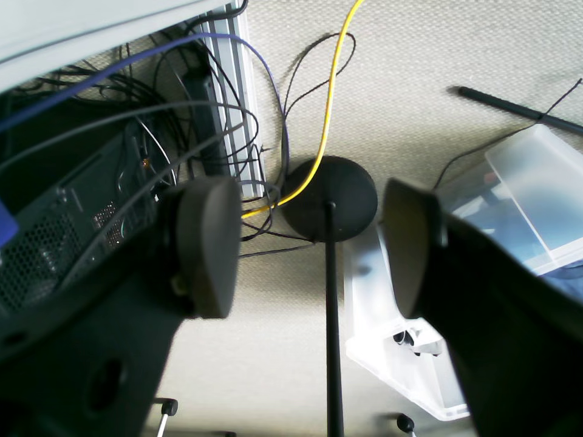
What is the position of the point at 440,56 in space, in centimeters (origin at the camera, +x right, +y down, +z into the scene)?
(26.3, -28.5, 57.0)

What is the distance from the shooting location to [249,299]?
1041 millimetres

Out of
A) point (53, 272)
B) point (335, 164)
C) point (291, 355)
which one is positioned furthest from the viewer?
point (291, 355)

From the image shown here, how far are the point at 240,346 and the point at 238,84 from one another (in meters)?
0.950

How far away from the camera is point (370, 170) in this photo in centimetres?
72.5

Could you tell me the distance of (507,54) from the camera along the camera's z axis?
22.00 inches

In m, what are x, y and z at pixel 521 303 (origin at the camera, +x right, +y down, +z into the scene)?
(0.042, 0.016, 0.059)

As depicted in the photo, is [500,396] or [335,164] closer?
[500,396]

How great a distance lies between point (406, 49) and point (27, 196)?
606 mm

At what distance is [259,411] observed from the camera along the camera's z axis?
1578mm

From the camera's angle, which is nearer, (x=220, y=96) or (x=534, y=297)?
(x=534, y=297)

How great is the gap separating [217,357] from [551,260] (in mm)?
1158

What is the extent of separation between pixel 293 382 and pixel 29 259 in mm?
1195

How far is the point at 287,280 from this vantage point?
3.200 ft

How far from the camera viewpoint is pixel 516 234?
1.715ft

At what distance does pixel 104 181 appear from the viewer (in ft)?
1.794

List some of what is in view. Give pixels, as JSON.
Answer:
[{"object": "yellow cable", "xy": [327, 110]}, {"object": "clear plastic bin", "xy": [557, 243]}]

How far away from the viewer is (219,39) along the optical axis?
541 millimetres
